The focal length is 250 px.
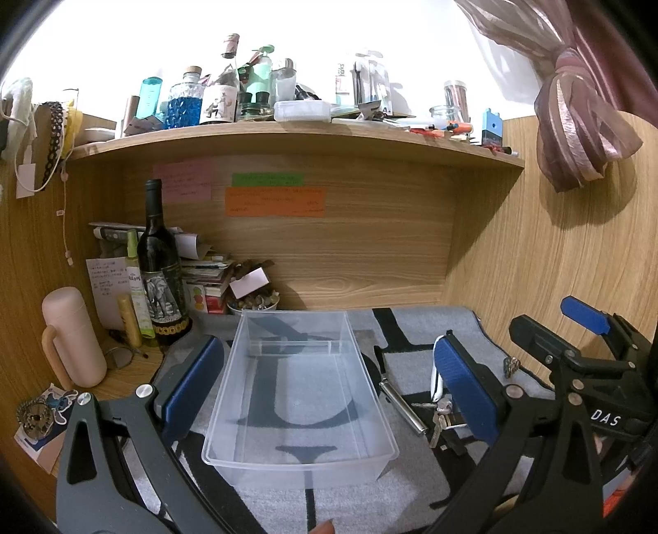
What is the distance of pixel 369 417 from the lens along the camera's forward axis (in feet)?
0.77

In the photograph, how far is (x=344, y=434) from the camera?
249 mm

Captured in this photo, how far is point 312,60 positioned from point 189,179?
14.68 inches

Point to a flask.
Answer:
[72, 339]

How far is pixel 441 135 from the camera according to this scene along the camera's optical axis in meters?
0.29

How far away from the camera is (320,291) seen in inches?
22.35

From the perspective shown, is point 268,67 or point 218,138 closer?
point 218,138

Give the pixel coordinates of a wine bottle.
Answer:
(158, 266)

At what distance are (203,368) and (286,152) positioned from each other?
44.0cm

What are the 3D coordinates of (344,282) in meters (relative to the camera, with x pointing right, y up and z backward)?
(0.034, -0.039, -0.570)

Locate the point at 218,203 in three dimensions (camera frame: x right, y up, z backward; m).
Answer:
(-0.228, 0.128, -0.475)

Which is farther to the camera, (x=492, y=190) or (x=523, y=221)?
(x=492, y=190)

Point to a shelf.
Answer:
(287, 138)

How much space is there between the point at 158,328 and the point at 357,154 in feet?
1.53

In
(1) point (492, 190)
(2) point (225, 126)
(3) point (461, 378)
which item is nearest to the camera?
(3) point (461, 378)

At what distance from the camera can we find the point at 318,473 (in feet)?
0.50

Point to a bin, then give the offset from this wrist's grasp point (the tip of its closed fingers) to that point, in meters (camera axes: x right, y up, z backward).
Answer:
(298, 394), offset (-0.041, -0.140, -0.179)

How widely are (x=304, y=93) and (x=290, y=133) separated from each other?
0.17m

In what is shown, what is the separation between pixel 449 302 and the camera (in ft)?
1.91

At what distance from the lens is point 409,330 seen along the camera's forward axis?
1.558 feet

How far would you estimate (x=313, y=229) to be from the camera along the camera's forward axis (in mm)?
525

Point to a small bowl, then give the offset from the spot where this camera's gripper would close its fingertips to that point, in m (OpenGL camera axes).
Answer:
(252,303), offset (-0.142, -0.036, -0.324)
